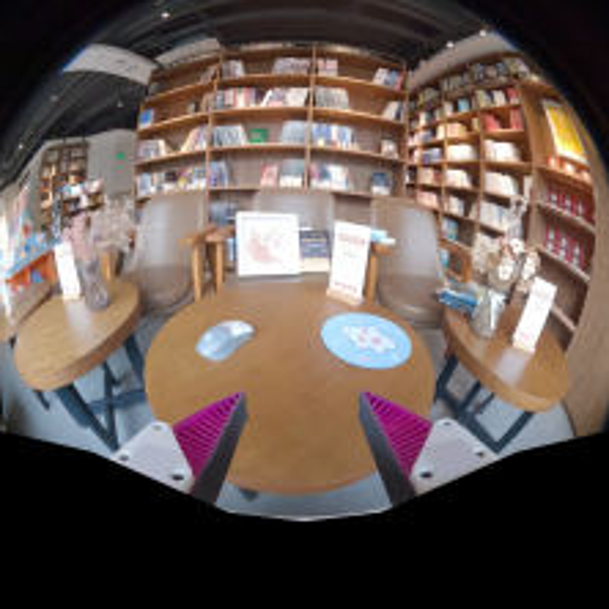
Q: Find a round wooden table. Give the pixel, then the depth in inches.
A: column 286, row 410, 13 inches
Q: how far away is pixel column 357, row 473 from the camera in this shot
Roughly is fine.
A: About 9 inches
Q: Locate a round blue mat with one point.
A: column 366, row 341
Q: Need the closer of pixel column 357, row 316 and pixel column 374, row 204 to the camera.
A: Pixel column 357, row 316
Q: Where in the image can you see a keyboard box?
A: Not in frame
